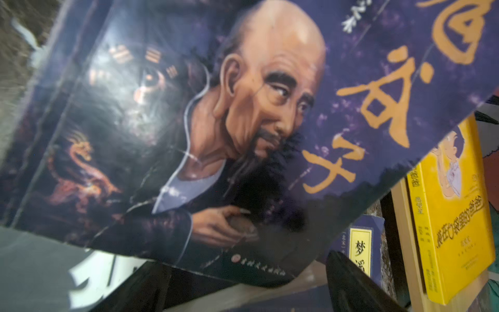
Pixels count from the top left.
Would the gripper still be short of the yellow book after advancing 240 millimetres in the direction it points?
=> No.
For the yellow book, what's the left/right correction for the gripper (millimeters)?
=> Right by 237 millimetres.
